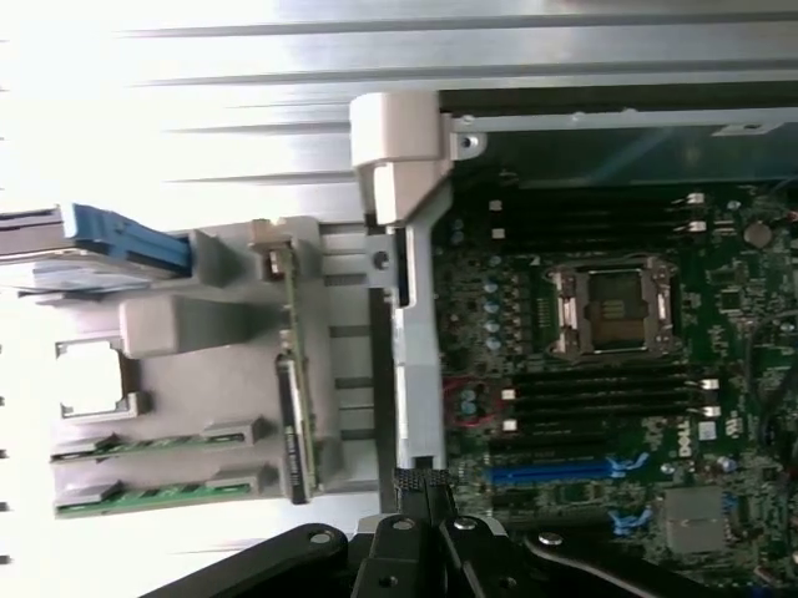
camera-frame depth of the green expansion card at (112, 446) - 355 millimetres
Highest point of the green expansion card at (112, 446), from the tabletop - 28 millimetres
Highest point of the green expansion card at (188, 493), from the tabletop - 24 millimetres
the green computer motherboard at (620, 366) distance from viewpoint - 362 millimetres
